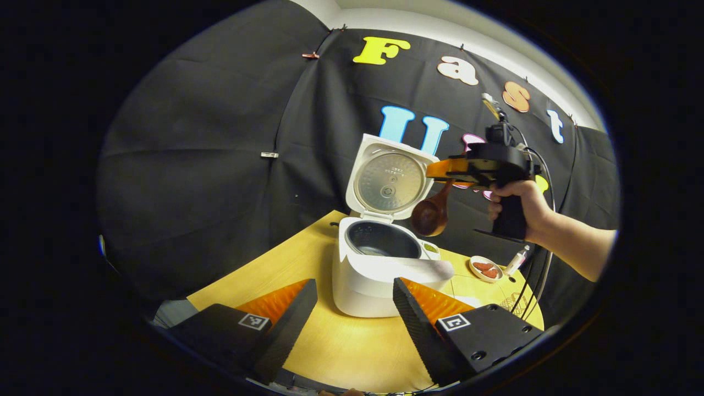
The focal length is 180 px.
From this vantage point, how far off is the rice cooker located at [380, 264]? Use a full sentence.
From the lens, the rice cooker located at [380, 264] is about 10.3 inches away.
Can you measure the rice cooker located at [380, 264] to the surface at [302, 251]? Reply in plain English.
Straight-line distance, the rice cooker located at [380, 264] to the surface at [302, 251]: 12.8 inches.
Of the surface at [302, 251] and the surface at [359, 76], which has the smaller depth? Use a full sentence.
In the comparison between the surface at [302, 251] and the surface at [359, 76], the closer to the camera is the surface at [302, 251].
